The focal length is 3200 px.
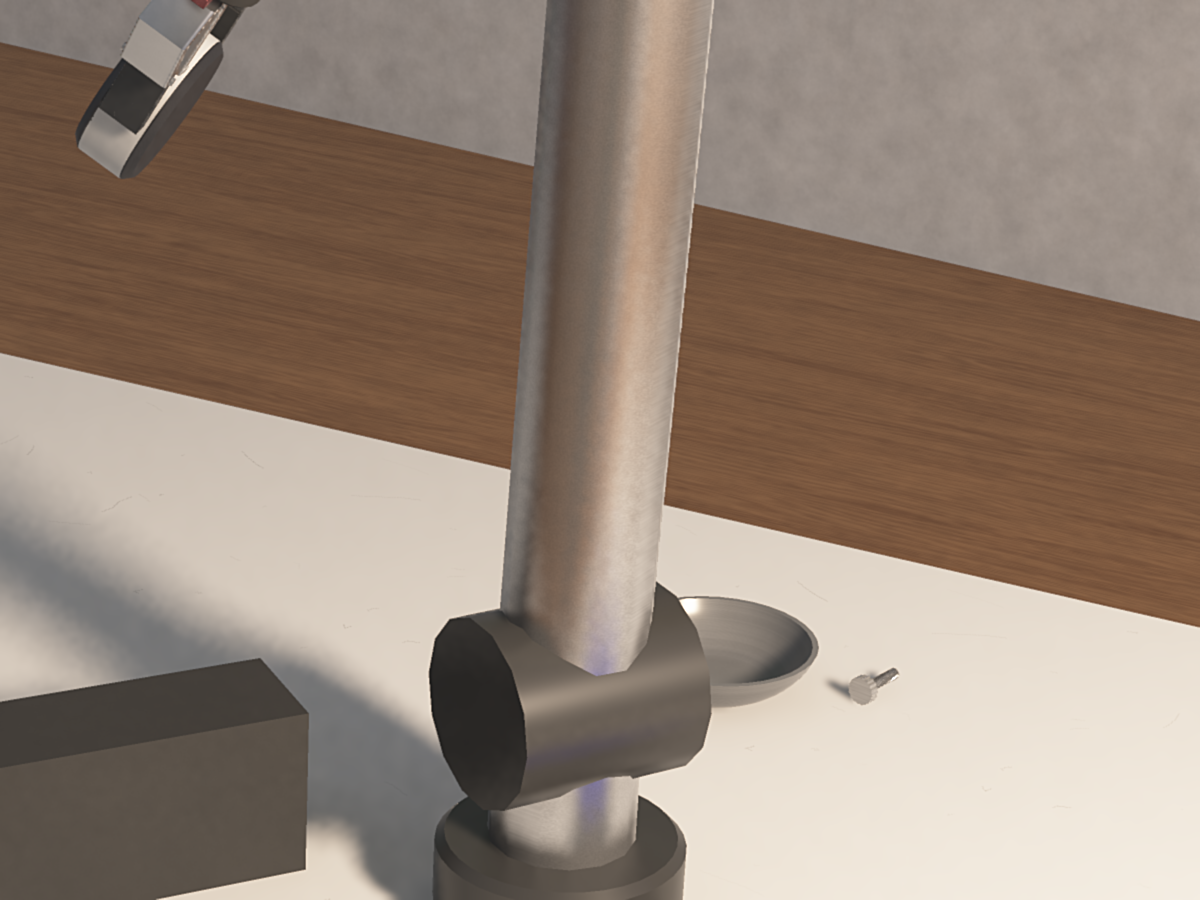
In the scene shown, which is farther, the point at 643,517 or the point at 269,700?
the point at 269,700

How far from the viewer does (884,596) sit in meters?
1.686

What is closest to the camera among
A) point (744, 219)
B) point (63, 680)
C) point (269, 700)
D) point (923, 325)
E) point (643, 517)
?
point (643, 517)

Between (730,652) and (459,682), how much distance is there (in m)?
0.304

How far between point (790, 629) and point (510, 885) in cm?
31.6

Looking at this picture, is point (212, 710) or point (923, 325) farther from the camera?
point (923, 325)

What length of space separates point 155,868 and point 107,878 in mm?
21

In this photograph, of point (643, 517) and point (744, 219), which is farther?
point (744, 219)

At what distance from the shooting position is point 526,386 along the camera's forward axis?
1.263m

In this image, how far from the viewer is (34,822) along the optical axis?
1.321 m

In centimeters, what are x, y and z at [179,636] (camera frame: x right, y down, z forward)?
(-21.0, 9.3, 159.7)

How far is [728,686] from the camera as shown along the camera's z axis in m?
1.522

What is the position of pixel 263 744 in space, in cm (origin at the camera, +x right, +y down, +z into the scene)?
(-14.3, 12.5, 135.8)

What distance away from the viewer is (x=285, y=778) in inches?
53.92

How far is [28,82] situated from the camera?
513.6 cm

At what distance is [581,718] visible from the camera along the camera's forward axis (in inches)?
50.97

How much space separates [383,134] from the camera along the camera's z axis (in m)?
4.978

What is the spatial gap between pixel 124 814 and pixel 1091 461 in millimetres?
2674

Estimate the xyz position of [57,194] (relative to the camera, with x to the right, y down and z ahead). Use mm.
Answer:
(-783, -369, 4621)

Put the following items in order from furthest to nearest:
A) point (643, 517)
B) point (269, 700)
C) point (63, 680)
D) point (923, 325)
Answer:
point (923, 325) > point (63, 680) > point (269, 700) > point (643, 517)

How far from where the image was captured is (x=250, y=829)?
1.371 m

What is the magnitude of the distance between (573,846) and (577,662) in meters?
0.086

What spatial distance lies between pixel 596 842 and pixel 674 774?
0.162 meters
